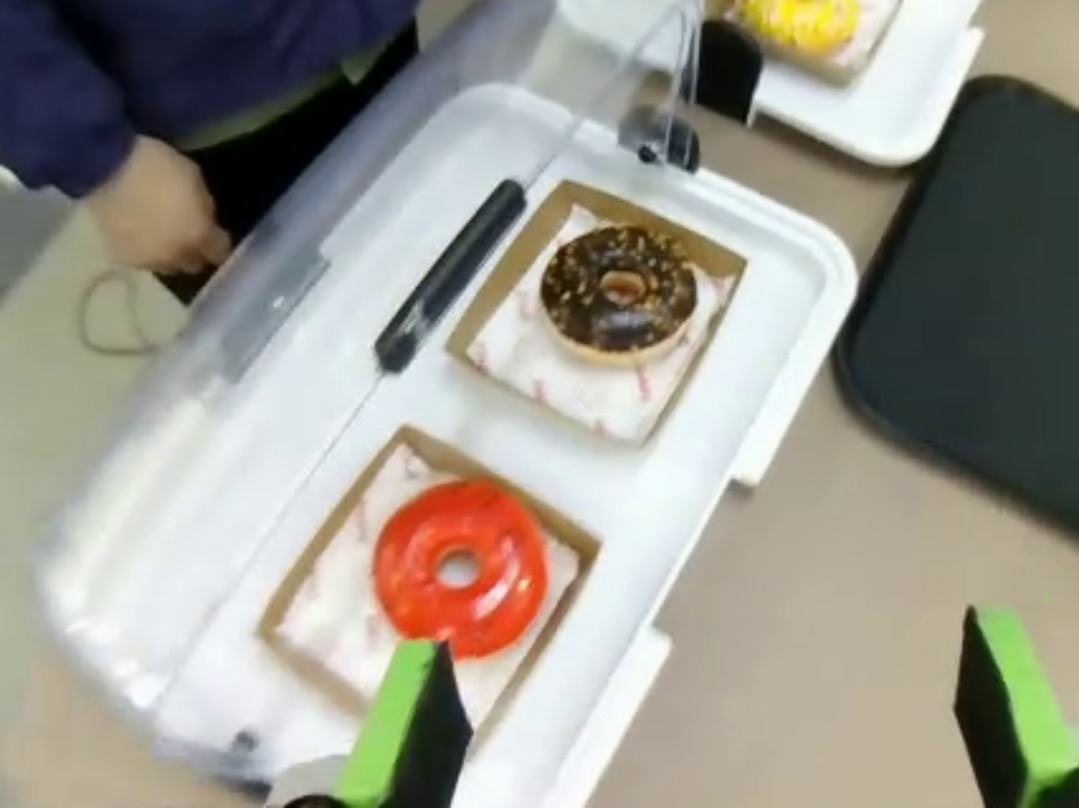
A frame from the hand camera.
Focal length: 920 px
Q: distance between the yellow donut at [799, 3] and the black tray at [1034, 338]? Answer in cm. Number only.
30.5

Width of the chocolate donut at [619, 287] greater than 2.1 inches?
Yes.

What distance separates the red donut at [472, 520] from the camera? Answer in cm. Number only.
46.1

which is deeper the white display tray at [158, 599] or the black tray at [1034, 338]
black tray

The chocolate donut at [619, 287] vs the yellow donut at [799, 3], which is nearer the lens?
chocolate donut

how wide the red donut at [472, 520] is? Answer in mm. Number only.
89

